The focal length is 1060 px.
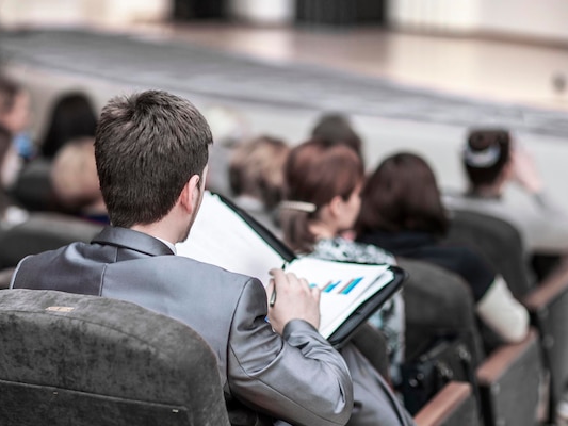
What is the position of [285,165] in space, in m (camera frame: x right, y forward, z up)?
(0.00, 2.70, 0.12)

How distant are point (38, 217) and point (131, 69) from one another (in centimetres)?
448

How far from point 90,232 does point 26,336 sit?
5.15 feet

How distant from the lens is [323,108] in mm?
6288

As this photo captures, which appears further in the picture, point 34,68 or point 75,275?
point 34,68

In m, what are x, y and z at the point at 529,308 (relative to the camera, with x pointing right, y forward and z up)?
(0.78, 3.37, -0.30)

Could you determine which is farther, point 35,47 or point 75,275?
point 35,47

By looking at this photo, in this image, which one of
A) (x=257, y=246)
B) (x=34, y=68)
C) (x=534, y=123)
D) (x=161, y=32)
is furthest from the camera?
(x=161, y=32)

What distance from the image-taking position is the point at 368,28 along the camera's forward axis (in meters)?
10.7

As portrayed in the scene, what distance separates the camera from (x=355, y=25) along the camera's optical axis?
10.7 meters

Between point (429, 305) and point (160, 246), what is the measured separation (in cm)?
121

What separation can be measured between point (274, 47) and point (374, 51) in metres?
0.89

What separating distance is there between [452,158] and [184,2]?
6788mm

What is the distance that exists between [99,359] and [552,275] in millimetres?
2581

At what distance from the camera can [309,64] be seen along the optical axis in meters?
8.02

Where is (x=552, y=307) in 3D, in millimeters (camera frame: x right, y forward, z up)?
(877, 3454, -308)

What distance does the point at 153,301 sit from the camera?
1589 mm

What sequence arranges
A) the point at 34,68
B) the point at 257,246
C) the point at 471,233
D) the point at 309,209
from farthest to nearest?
the point at 34,68, the point at 471,233, the point at 309,209, the point at 257,246

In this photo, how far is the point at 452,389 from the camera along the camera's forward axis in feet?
8.49

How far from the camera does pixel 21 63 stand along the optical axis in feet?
26.2

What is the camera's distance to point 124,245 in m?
1.65

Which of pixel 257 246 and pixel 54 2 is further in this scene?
pixel 54 2

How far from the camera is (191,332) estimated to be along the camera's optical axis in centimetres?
144
